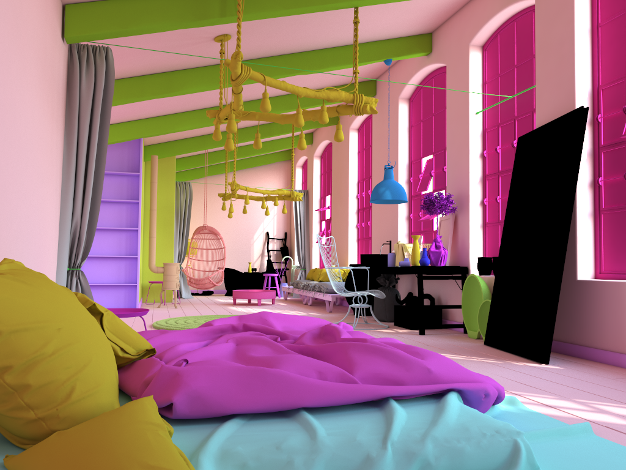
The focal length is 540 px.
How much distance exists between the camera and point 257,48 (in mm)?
6596

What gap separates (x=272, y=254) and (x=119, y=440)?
1389cm

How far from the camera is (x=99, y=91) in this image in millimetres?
4773

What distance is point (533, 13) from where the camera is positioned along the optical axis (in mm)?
5940

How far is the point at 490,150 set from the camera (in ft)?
21.8

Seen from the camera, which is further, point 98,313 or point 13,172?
point 13,172

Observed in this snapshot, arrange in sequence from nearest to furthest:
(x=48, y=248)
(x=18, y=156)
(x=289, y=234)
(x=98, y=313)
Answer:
(x=98, y=313), (x=18, y=156), (x=48, y=248), (x=289, y=234)

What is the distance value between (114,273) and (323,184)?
5.79m

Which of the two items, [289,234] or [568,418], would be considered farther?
[289,234]

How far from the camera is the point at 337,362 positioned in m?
2.44

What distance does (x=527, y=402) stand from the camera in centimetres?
324

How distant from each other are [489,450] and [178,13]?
4291mm

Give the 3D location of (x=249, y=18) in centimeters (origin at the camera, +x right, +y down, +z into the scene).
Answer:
(-58, -205, 498)

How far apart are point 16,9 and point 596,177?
15.7ft

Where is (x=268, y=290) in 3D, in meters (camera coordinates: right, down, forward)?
(-0.94, 1.04, 11.39)

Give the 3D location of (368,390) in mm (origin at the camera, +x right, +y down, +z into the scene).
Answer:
(222, 598, 2180)

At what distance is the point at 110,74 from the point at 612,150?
15.0 feet

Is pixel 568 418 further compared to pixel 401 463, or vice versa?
pixel 568 418

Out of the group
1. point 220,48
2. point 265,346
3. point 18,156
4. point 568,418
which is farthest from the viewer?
point 220,48

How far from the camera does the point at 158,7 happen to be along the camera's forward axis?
4.67 meters

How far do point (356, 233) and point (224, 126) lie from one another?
3.33 meters

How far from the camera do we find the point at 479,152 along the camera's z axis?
6.77 m

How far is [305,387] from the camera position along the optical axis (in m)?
2.10
